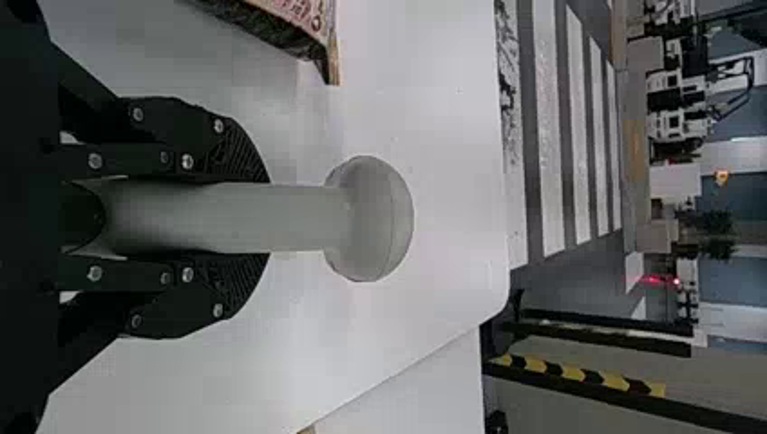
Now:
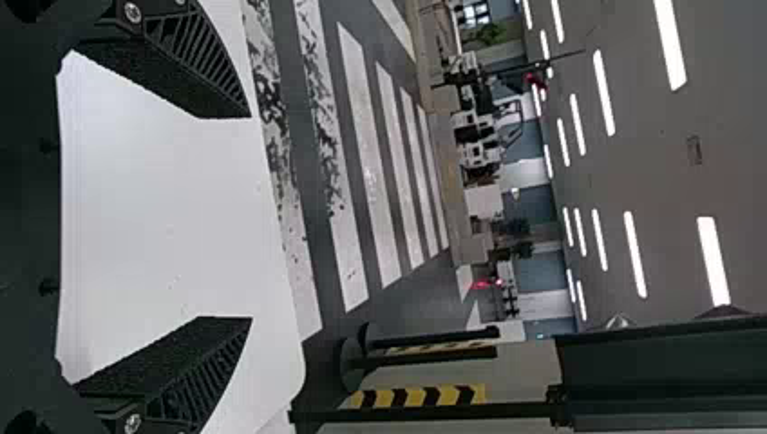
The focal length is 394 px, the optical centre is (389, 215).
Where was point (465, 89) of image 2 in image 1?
[672, 44]
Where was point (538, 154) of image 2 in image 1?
[762, 132]
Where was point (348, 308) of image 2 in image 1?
hidden
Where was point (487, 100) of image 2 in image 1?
[700, 58]
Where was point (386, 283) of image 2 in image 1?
[547, 252]
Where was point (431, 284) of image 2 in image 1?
[594, 265]
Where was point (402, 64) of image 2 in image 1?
[596, 8]
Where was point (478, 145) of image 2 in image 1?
[678, 114]
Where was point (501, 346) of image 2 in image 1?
[694, 347]
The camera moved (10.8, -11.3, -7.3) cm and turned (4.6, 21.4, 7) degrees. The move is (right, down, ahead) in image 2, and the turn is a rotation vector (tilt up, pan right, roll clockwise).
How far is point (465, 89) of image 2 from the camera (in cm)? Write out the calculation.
In image 1: (672, 44)
Lens distortion: small
With the camera's turn undone = (672, 44) rotated by (-4.6, -21.4, -7) degrees = (469, 84)
Shift in y = 84 - 89 = -5 px, too small to triangulate
Depth by eye ≈ 886.9 cm
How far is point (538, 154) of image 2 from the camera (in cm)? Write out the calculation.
In image 1: (762, 132)
Lens distortion: small
With the camera's turn undone = (762, 132) rotated by (-4.6, -21.4, -7) degrees = (538, 152)
Shift in y = 152 - 154 = -2 px, too small to triangulate
Depth by eye ≈ 1389.1 cm
